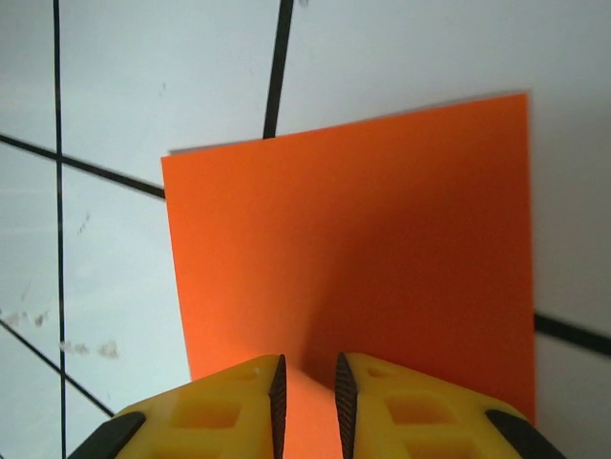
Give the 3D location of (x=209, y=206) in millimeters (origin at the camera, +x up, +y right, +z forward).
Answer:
(8, -27, 107)

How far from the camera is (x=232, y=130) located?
0.101 m

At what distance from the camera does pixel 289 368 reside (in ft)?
0.336

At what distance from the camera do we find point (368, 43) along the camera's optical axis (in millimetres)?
78

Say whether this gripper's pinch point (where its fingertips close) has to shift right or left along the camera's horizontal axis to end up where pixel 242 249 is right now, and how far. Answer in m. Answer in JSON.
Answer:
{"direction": "left", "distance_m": 0.019}

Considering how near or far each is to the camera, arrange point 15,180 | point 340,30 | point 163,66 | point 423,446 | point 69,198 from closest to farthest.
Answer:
point 423,446
point 340,30
point 163,66
point 69,198
point 15,180

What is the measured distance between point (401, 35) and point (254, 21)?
3.8 centimetres

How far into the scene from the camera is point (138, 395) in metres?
0.144

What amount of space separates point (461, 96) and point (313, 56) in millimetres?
34

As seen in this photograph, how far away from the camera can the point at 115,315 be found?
0.472 ft

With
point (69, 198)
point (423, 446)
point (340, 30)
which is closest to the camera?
point (423, 446)

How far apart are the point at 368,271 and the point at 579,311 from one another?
0.040 metres

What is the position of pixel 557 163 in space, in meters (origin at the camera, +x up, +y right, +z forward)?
(0.012, 0.044, 0.065)

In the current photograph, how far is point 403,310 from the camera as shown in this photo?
0.273ft

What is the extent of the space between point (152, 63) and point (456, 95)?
0.089 m

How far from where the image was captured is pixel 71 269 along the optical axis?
15.6cm

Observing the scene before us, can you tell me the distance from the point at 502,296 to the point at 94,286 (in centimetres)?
14.4

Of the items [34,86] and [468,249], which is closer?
[468,249]

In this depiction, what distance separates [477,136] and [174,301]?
0.101m

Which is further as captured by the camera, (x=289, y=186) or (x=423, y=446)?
(x=289, y=186)

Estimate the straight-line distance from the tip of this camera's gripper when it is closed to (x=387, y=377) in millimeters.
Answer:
23

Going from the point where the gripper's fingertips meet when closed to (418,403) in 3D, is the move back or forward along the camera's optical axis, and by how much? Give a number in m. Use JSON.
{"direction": "back", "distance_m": 0.022}

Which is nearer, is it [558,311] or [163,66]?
[558,311]

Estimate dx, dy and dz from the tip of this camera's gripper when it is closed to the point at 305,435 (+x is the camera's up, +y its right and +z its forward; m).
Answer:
(-0.021, -0.002, 0.010)

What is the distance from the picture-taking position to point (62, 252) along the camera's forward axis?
0.517ft

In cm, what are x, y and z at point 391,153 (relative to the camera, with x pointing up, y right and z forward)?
(1.7, 1.8, 7.9)

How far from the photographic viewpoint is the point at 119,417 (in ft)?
0.209
